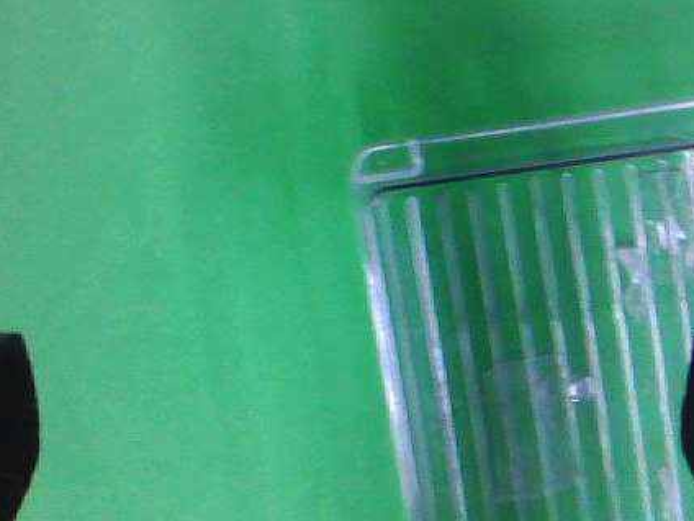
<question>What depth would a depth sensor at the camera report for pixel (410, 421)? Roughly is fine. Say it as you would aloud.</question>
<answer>Thirty centimetres.</answer>
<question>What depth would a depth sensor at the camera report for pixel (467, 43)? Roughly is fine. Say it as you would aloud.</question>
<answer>Twenty-seven centimetres.</answer>
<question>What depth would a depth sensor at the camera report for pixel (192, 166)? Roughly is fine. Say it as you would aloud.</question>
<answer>Twenty-eight centimetres.</answer>
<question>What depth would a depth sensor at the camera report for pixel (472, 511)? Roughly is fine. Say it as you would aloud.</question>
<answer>Thirty centimetres.</answer>
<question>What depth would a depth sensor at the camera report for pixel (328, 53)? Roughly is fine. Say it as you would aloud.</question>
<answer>Twenty-eight centimetres.</answer>
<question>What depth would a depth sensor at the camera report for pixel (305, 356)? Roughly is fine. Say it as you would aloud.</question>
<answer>Thirty centimetres.</answer>
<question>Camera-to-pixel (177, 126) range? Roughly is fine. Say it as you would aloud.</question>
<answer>Twenty-eight centimetres.</answer>
